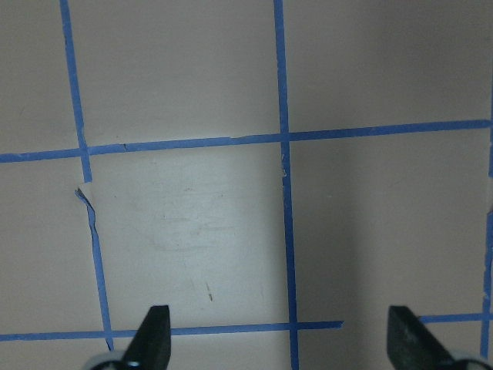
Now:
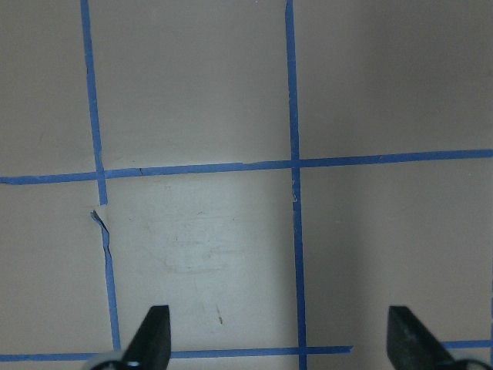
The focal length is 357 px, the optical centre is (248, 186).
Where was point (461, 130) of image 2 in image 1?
[455, 100]
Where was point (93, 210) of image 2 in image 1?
[78, 188]
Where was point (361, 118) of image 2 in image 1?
[353, 88]
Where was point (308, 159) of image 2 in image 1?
[298, 132]
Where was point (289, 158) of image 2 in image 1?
[278, 131]
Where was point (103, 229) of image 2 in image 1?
[89, 207]
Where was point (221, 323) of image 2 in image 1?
[211, 300]
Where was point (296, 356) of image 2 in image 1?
[287, 331]
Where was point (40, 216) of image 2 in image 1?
[23, 195]
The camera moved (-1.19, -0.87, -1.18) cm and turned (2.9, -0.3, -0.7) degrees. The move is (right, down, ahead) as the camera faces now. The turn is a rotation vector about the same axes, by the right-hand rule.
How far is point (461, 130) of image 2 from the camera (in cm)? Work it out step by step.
Same point in image 1: (455, 100)
Lens distortion: small
Without the rotation = (455, 100) rotated by (-2.9, 0.3, 0.7) degrees = (456, 121)
Disparity in y = 121 − 130 = -9 px, too small to triangulate
Estimated depth ≈ 42.2 cm
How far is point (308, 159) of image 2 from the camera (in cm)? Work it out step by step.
Same point in image 1: (298, 132)
Lens distortion: small
Without the rotation = (298, 132) rotated by (-2.9, 0.3, 0.7) degrees = (300, 151)
Disparity in x = 300 − 308 = -8 px, too small to triangulate
Estimated depth ≈ 43.3 cm
